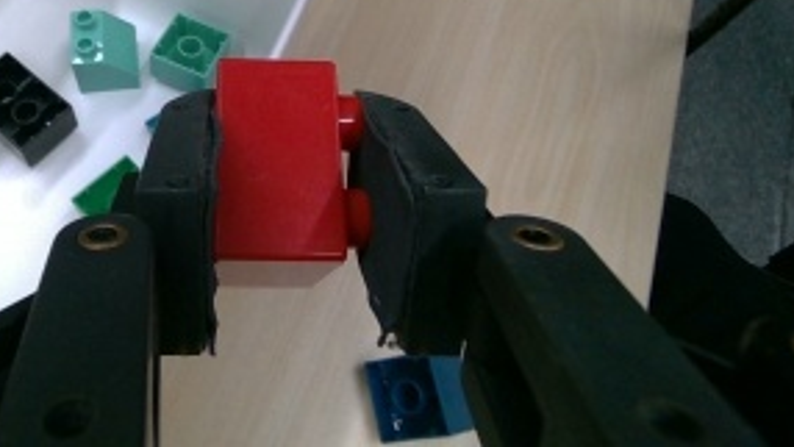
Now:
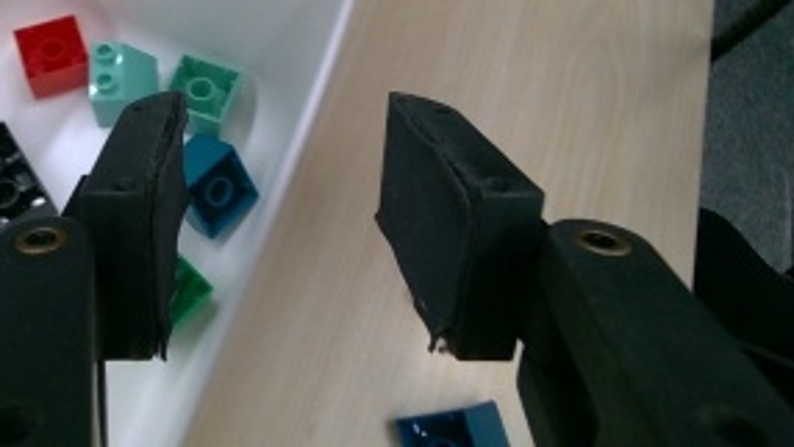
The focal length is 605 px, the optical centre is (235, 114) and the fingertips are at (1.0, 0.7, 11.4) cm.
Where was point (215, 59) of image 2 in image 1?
[206, 20]
